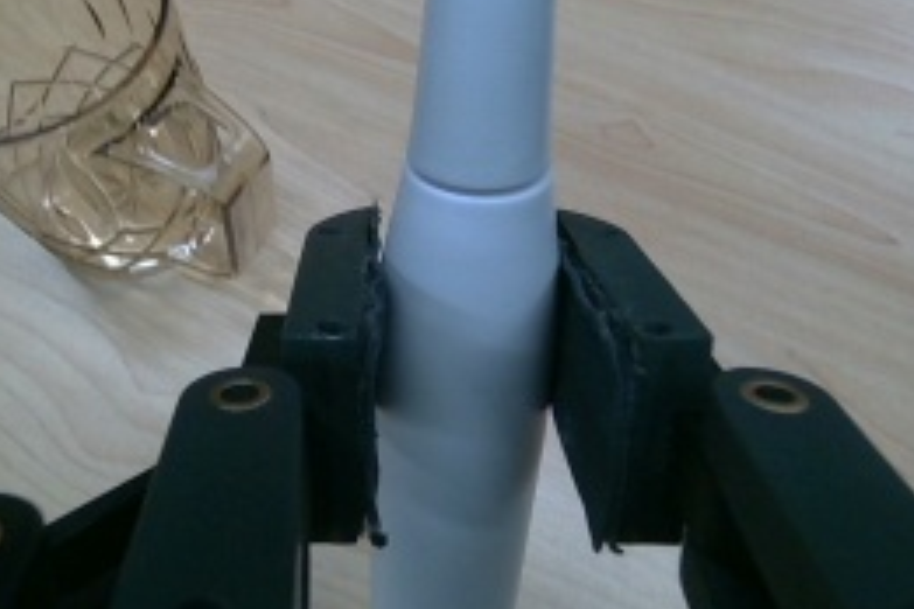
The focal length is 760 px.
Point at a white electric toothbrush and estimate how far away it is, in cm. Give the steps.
Location: (471, 243)
Edges: (395, 220), (555, 227)
Apparent size = √((555 - 395)² + (227 - 220)²) = 160 px
Physical size ≈ 1.8 cm
Distance = focal length · physical size / apparent size = 760 · 1.8 / 160 = 8.6 cm
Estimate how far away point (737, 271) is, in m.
0.27
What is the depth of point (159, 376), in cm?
25.1
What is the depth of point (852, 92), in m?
0.30
